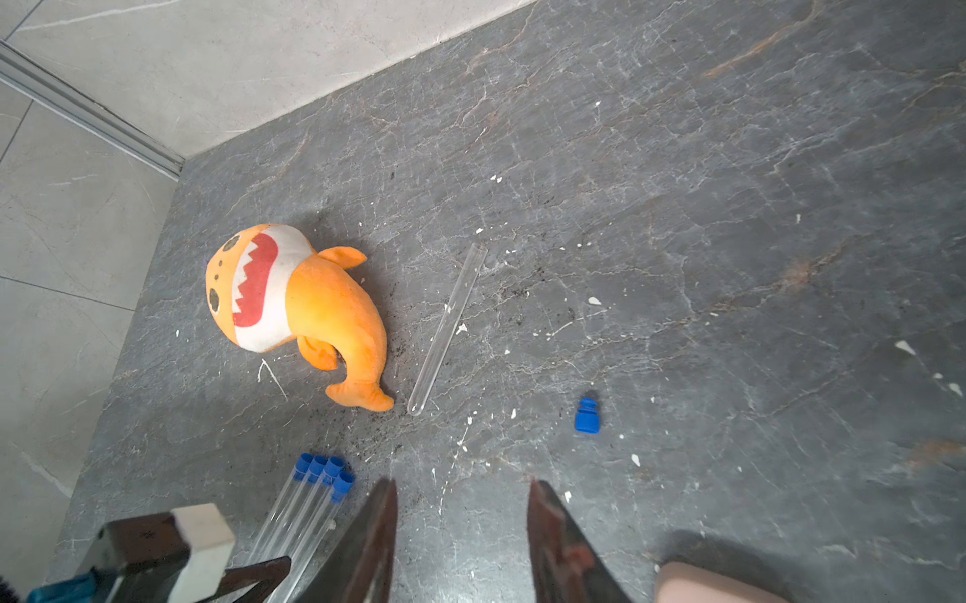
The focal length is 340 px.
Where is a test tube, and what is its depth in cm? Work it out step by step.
Location: (478, 252)
Endpoints: (411, 414), (479, 245)
Size in pixels = √((479 - 411)² + (414 - 245)²) = 182 px
Real size ≈ 15.2 cm
Depth = focal length × real size / size in pixels = 340 × 15.2 / 182 = 28.4 cm
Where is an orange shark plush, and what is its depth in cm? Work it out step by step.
Location: (283, 294)
Endpoints: (218, 251), (386, 349)
Size in pixels = √((386 - 218)² + (349 - 251)²) = 194 px
Real size ≈ 18.6 cm
Depth = focal length × real size / size in pixels = 340 × 18.6 / 194 = 32.6 cm
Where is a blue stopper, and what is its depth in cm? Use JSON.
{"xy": [588, 419], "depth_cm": 22.5}
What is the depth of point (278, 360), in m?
0.383
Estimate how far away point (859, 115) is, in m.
0.222
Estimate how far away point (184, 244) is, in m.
0.553
